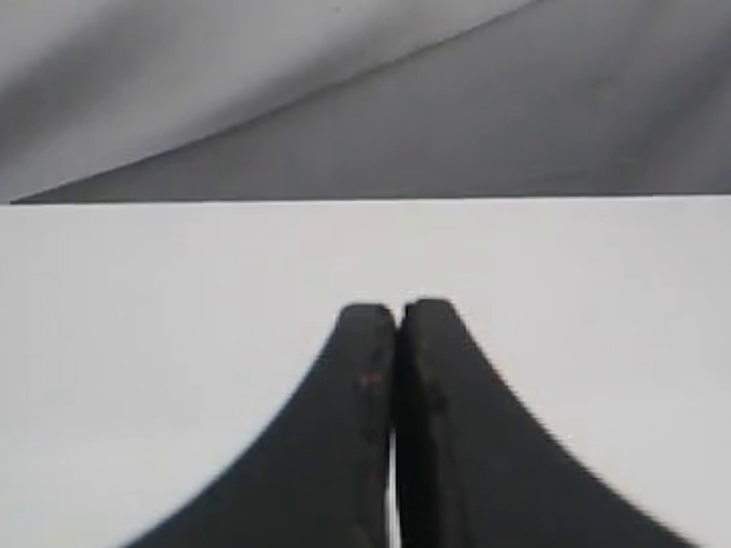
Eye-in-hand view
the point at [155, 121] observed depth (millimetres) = 877
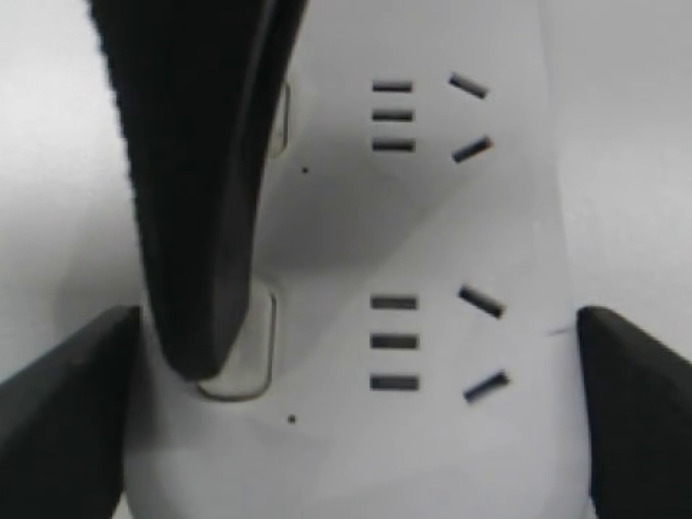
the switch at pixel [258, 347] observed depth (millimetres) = 112
